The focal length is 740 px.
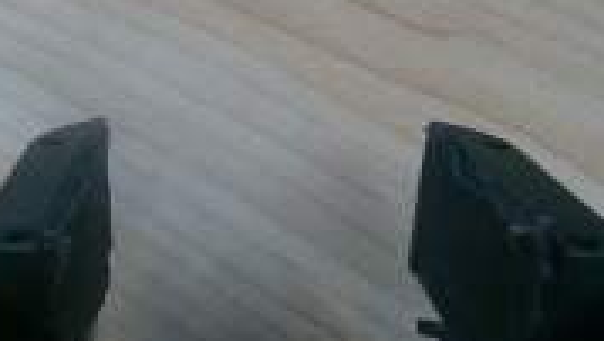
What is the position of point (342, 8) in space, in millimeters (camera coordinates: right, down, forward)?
(8, -35, 159)

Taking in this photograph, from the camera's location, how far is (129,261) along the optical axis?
0.123 meters

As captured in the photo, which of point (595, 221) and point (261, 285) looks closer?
point (595, 221)

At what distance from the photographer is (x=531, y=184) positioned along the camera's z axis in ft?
0.275

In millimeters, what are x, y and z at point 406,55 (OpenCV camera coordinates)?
(21, -24, 155)

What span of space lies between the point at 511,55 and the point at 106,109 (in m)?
0.084

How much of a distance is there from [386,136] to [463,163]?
56mm

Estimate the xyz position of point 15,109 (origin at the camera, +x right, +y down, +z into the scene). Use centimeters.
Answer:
(-5.5, -1.2, 13.3)

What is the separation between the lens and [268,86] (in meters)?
0.145

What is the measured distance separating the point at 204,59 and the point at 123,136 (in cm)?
2.4

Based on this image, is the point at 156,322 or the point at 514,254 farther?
the point at 156,322

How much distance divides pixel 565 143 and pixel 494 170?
71mm

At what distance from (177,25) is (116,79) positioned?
0.018 m

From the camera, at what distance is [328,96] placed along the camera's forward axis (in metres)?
0.147

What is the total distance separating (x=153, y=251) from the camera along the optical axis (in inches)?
4.92

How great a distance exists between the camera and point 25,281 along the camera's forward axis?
0.224 feet

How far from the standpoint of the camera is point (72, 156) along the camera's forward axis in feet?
0.283

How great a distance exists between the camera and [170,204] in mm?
130

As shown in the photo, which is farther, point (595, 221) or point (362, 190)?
point (362, 190)

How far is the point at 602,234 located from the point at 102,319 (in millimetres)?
77

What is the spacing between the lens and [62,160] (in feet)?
0.280
